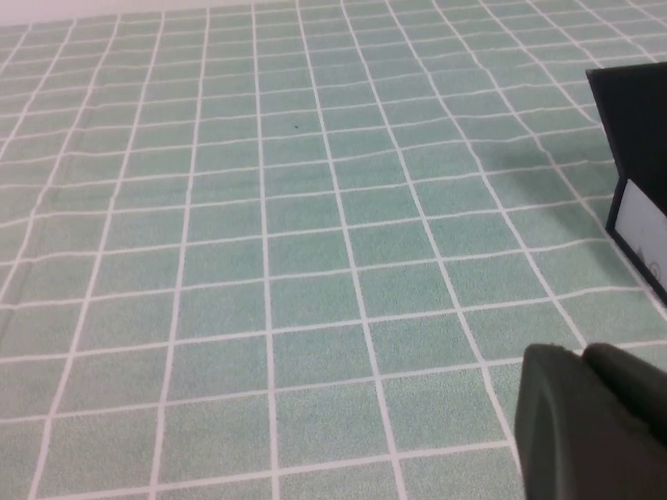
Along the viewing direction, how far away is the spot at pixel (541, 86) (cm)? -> 51 centimeters.
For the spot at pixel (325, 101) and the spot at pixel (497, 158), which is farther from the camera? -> The spot at pixel (325, 101).
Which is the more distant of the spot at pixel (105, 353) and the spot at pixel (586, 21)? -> The spot at pixel (586, 21).
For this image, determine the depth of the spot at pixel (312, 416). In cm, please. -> 28 centimeters.
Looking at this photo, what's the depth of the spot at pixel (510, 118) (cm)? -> 47 centimeters.
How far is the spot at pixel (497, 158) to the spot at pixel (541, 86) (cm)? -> 12 centimeters.
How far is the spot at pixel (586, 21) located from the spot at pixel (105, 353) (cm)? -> 55 centimeters.
